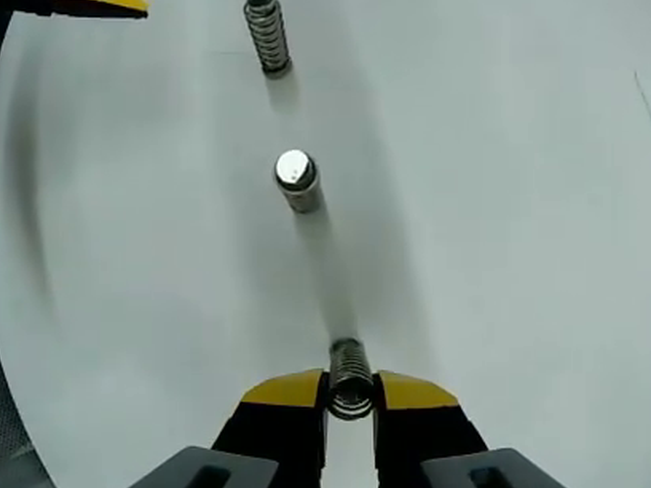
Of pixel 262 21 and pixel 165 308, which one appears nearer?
pixel 262 21

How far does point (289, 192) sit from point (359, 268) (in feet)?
0.217

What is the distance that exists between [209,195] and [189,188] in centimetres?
1.2

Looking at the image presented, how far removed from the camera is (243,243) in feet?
0.529

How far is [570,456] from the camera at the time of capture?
0.157 metres

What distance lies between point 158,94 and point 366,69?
11.9 cm

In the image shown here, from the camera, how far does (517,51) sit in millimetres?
165

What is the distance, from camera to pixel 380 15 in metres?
0.165

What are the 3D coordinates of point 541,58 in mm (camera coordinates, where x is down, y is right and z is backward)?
(-122, 143, -165)

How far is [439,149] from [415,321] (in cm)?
8.9

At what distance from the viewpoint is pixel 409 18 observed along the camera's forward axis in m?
0.165

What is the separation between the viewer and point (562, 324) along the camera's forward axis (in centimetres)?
16.0

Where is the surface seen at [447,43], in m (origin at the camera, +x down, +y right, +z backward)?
(-0.118, 0.071, -0.165)

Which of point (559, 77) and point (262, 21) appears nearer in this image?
point (262, 21)

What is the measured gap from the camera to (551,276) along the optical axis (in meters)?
0.161

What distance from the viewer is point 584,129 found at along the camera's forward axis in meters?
0.163

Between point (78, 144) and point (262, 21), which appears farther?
point (78, 144)

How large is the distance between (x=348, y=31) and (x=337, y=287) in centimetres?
14.3

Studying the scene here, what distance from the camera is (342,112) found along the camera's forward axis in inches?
6.43

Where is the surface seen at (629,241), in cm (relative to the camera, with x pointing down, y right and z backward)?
(0.2, 20.7, -16.1)

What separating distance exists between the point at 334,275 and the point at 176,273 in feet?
0.264
